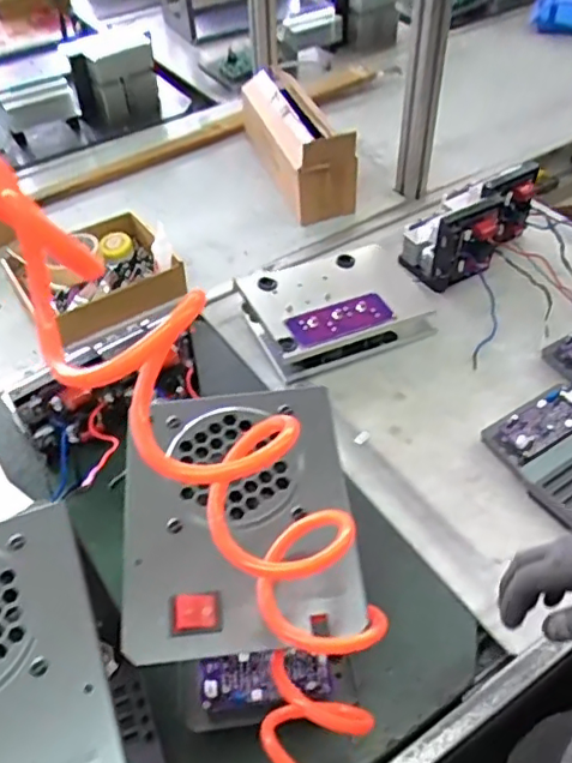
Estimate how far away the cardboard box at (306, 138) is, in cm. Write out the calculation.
Endpoints: (262, 70), (349, 215)
Real span: about 29.2 cm
Apparent span = sqrt((349 - 262)^2 + (215 - 70)^2) = 169 px
Focal length: about 670 px
Distance from the camera = focal length * real span / apparent span = 670 * 29.2 / 169 = 115.8 cm
